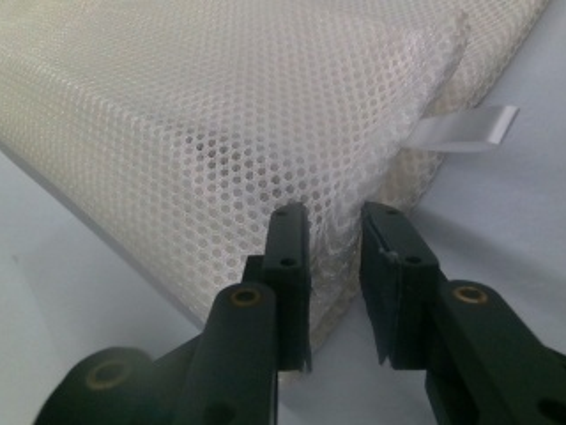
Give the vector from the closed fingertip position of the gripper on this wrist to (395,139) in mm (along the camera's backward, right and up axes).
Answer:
(-10, 22, 30)

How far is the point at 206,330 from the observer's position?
0.203 feet

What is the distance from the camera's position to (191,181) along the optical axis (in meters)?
0.137

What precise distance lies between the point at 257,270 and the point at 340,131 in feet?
0.248

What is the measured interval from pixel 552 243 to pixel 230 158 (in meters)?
0.111

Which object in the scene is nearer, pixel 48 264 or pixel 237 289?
pixel 237 289

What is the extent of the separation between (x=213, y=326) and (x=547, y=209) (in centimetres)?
11.8

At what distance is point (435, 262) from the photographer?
0.229ft

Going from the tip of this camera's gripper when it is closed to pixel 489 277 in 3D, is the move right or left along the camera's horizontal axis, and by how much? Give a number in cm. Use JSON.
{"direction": "right", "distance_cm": 5.2}

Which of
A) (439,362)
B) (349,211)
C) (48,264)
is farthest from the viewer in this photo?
(48,264)

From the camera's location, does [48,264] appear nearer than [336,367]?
No

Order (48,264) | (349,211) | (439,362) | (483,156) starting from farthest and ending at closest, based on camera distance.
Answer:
1. (48,264)
2. (483,156)
3. (349,211)
4. (439,362)

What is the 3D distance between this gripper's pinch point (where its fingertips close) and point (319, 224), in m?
0.005

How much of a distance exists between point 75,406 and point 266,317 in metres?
0.029

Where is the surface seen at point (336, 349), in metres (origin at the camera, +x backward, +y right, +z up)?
(-0.117, 0.017, -0.042)

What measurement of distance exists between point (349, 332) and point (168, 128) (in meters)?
0.111

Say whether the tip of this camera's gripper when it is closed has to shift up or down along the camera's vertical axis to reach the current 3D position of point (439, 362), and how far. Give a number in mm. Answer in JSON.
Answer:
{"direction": "down", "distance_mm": 20}

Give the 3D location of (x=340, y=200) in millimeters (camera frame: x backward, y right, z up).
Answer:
(-113, 17, 3)

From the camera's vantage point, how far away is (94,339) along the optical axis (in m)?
0.151

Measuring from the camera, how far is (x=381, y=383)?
0.373ft

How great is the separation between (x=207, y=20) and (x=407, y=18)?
10.8cm

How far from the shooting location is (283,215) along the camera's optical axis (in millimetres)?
99

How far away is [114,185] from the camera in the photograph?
0.535 ft

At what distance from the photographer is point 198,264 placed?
12.1cm

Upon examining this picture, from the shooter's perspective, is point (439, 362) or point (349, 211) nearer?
point (439, 362)

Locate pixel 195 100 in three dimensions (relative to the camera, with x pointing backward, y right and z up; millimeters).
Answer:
(-174, -39, 50)

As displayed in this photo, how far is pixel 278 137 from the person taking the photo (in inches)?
5.79
